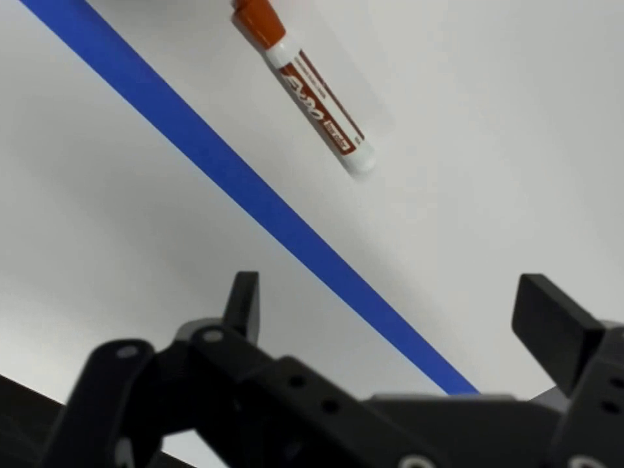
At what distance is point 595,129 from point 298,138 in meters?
0.197

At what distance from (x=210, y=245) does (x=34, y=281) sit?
12.3 centimetres

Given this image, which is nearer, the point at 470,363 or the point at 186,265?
the point at 186,265

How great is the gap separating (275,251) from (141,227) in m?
0.093

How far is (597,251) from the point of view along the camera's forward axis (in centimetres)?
38.5

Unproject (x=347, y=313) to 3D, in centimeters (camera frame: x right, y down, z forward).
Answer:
(2.8, 6.4, 38.4)

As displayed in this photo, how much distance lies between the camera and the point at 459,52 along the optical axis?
0.915 feet

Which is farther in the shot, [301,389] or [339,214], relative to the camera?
[339,214]

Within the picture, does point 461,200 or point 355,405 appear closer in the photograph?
point 355,405

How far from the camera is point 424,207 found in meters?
0.337

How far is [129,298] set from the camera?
0.342m

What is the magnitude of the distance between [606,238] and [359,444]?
37.6 cm

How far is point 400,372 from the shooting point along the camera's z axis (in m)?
0.434

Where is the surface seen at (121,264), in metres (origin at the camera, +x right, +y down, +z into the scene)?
(-0.132, 0.021, 0.325)

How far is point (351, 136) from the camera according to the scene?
28.5 centimetres

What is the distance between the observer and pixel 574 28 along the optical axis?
0.282m

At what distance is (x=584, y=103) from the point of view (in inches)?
12.21
